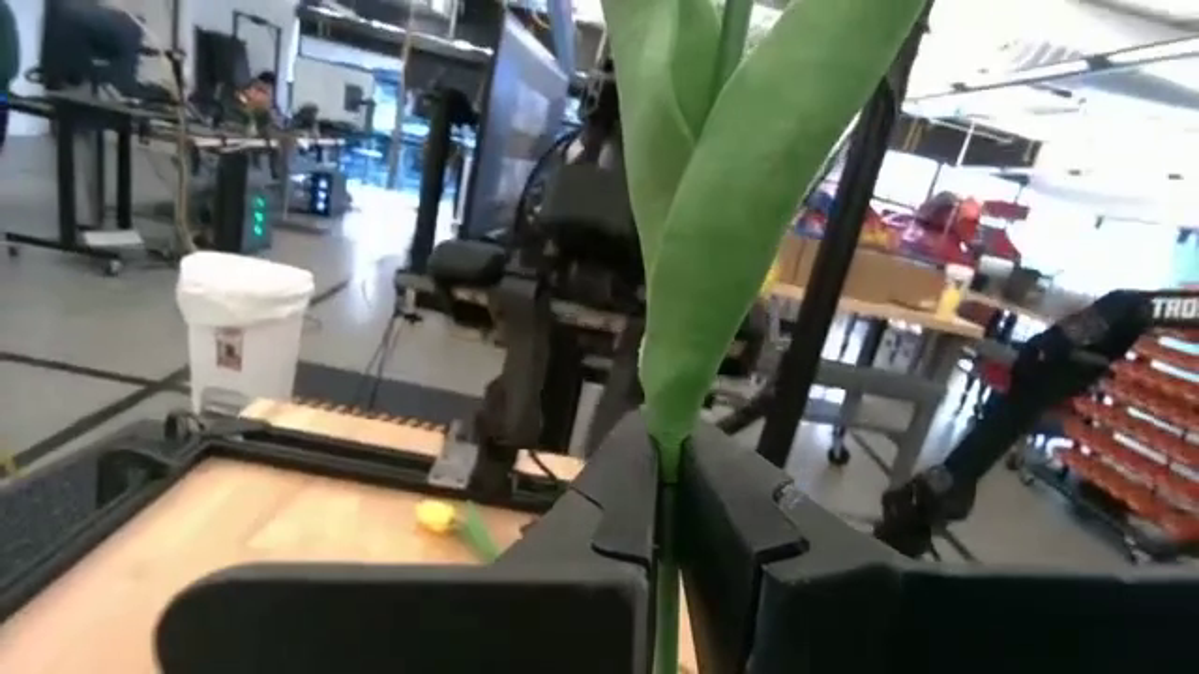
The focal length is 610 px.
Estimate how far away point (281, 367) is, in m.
2.598
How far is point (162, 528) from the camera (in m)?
0.639
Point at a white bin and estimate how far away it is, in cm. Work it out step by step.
Pixel: (244, 296)
Edges: (225, 397), (250, 259)
Size in the image = √((250 − 225)² + (397 − 259)²) = 140 px
Actual size ≈ 58.5 cm
Distance = focal length × actual size ÷ size in the image = 610 × 58.5 ÷ 140 = 254.9 cm
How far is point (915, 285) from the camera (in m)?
2.623
